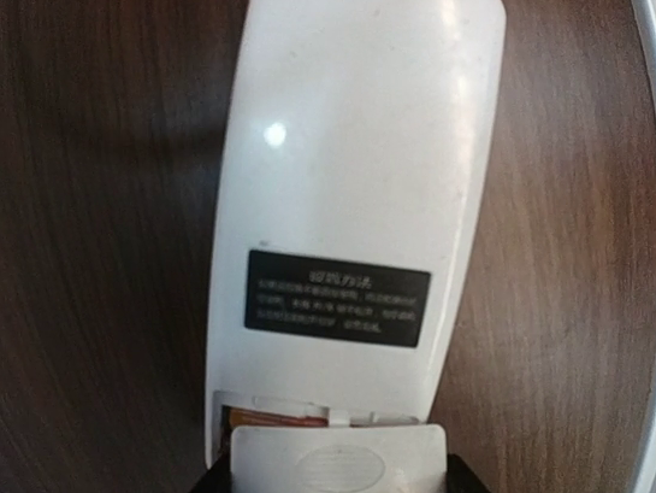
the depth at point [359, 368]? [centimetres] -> I'd say 8.3cm.
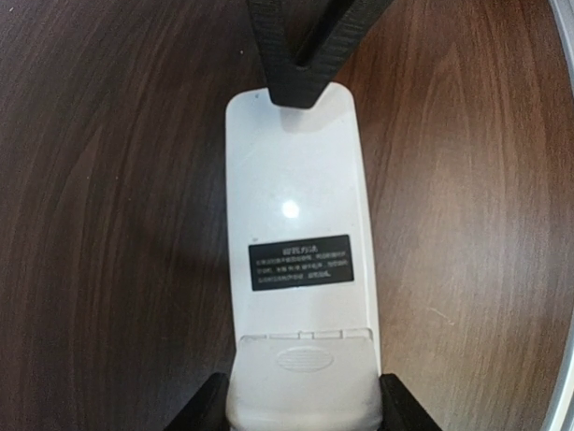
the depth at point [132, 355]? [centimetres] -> I'd say 13.1cm.
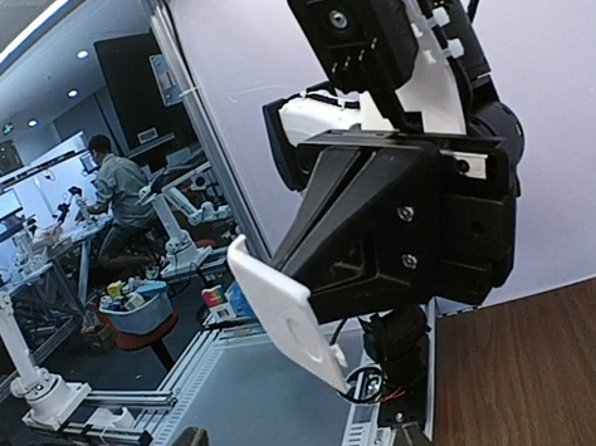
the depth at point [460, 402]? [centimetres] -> I'd say 53.3cm.
